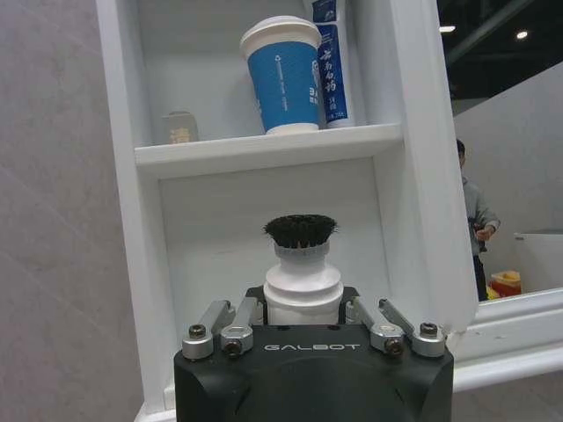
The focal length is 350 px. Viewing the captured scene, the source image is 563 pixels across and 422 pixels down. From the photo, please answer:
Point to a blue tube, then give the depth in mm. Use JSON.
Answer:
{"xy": [330, 61], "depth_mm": 398}

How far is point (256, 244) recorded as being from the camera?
0.411 meters

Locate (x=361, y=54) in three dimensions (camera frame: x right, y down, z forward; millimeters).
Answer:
(93, -190, 404)

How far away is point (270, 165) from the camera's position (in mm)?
398

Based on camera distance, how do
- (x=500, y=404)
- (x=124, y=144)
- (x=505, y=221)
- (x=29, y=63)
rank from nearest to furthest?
1. (x=124, y=144)
2. (x=505, y=221)
3. (x=29, y=63)
4. (x=500, y=404)

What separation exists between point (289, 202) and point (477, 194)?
0.201m

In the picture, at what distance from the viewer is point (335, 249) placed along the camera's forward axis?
423mm

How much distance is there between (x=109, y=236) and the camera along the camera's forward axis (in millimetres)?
398

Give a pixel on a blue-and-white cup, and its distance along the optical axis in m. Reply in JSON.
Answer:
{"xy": [283, 74], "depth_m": 0.342}

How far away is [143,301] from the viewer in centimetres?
30.3

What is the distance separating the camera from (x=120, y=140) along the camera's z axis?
303mm

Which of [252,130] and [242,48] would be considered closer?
[242,48]

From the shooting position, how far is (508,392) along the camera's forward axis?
44.8 cm

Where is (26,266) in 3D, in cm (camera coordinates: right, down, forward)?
(-28.8, 5.8, 38.7)

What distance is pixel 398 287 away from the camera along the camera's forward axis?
402mm

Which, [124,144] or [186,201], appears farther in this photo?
[186,201]

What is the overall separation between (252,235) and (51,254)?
229 millimetres

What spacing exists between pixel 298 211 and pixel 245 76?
173mm

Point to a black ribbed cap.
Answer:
[302,230]

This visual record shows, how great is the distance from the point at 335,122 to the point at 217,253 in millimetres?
204
